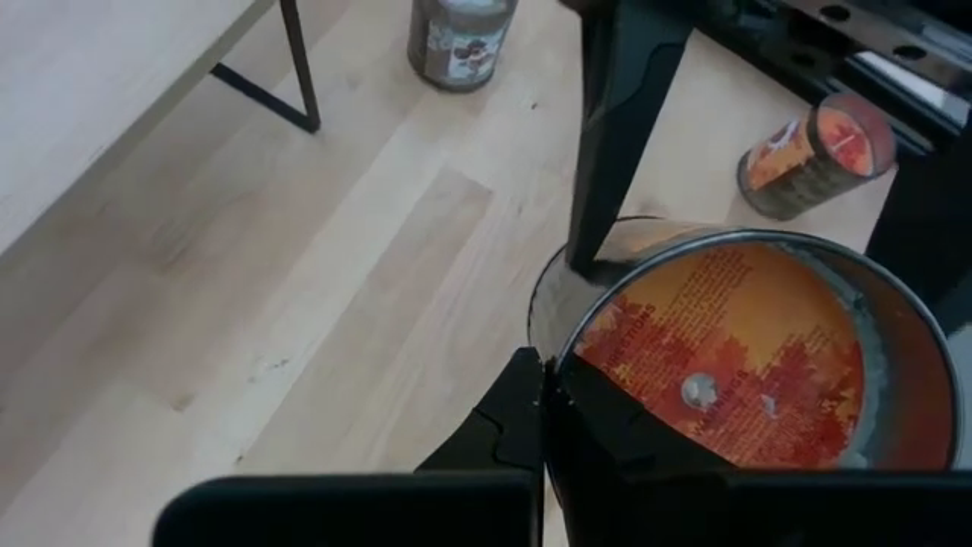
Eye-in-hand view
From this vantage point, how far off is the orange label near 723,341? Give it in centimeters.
Approximately 11.4 cm
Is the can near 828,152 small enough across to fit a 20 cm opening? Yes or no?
Yes
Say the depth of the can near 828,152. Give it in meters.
Approximately 0.375 m
